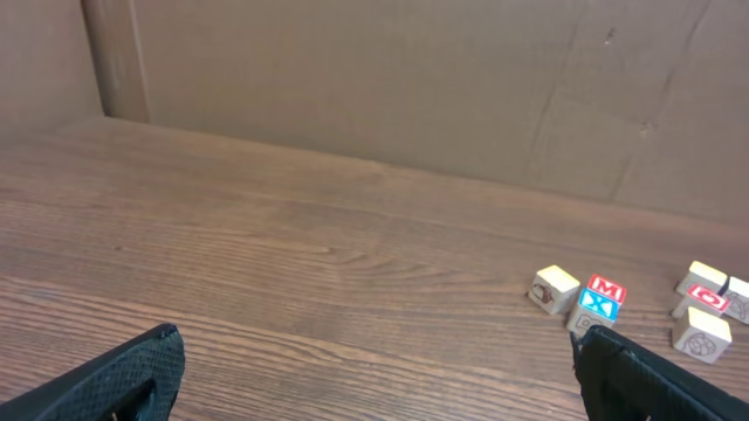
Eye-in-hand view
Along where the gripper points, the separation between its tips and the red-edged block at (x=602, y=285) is 21.9 centimeters.
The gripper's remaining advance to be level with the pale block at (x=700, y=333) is 17.4 centimeters.
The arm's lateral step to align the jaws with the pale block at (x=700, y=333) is 27.9 centimeters to the right.
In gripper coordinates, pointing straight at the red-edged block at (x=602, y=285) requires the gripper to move down.
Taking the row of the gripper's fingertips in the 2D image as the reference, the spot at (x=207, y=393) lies below it.
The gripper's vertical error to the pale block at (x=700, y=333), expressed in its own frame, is 16.5 centimeters down.
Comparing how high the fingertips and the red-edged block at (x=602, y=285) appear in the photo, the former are lower.
